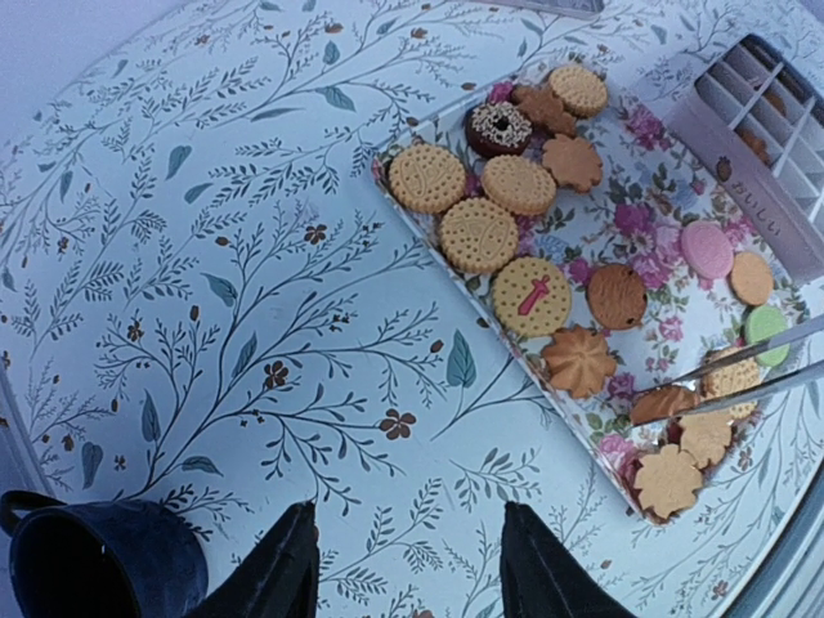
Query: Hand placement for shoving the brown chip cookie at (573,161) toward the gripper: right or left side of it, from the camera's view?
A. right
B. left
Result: A
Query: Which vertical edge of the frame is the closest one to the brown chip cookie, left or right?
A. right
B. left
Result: A
